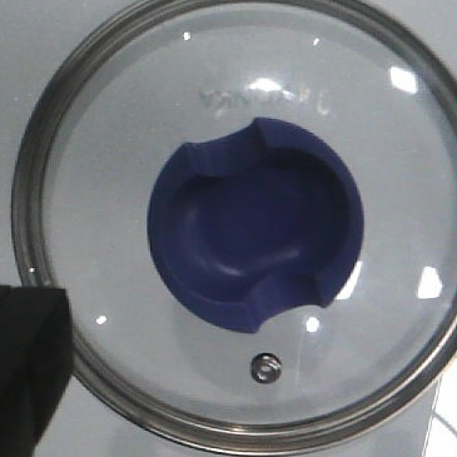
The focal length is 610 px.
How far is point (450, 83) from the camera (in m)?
0.224
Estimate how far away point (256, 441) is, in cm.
22.8
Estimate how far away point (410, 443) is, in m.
0.230
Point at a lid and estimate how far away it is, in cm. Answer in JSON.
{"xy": [254, 179], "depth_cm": 18.2}
